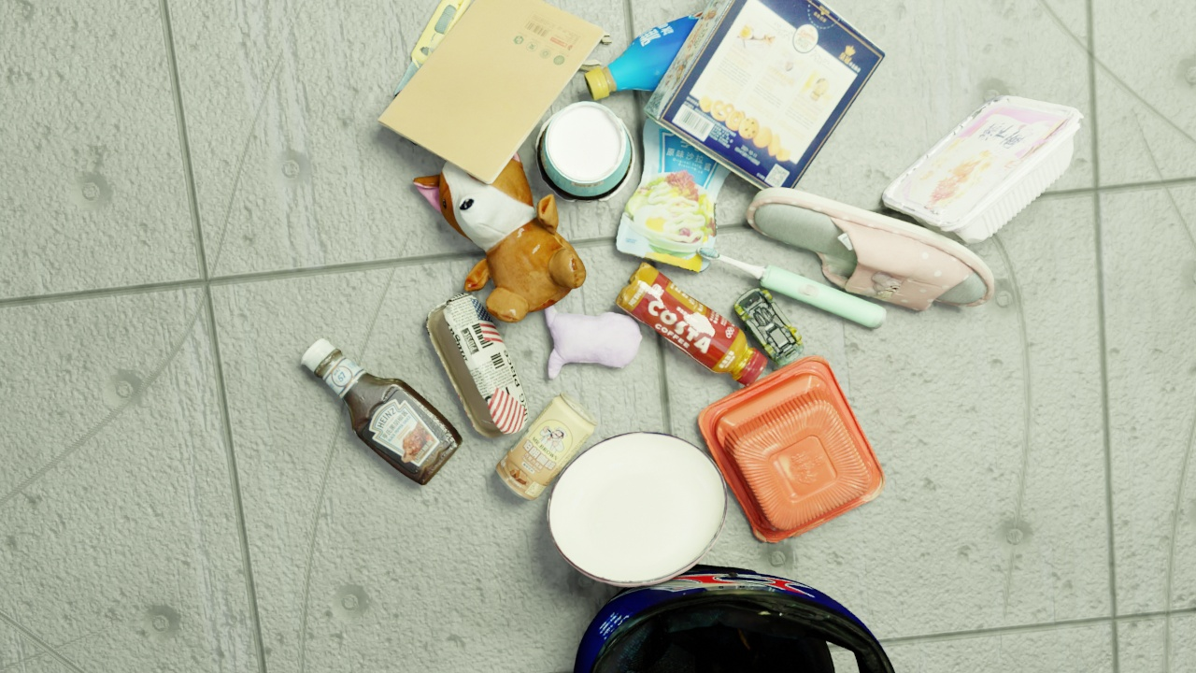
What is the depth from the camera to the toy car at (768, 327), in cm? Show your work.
Edges: (745, 292), (794, 360)
True size parallel to the image plane ≈ 9.3 cm
Apparent size = √((794 − 745)² + (360 − 292)²) = 84 px
Focal length ≈ 860 px
Depth = focal length × true size ÷ apparent size = 860 × 9.3 ÷ 84 = 95.2 cm
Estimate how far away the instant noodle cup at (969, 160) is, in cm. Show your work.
Edges: (923, 224), (1062, 105)
True size parallel to the image plane ≈ 19.1 cm
Apparent size = √((1062 − 923)² + (224 − 105)²) = 183 px
Depth = focal length × true size ÷ apparent size = 860 × 19.1 ÷ 183 = 89.8 cm
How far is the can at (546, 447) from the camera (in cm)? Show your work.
Edges: (580, 408), (509, 488)
True size parallel to the image plane ≈ 11.9 cm
Apparent size = √((580 − 509)² + (488 − 408)²) = 107 px
Depth = focal length × true size ÷ apparent size = 860 × 11.9 ÷ 107 = 95.6 cm
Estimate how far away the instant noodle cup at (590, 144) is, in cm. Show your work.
Edges: (584, 100), (584, 200)
True size parallel to the image plane ≈ 10.3 cm
Apparent size = 200 − 100 = 100 px
Depth = focal length × true size ÷ apparent size = 860 × 10.3 ÷ 100 = 88.6 cm
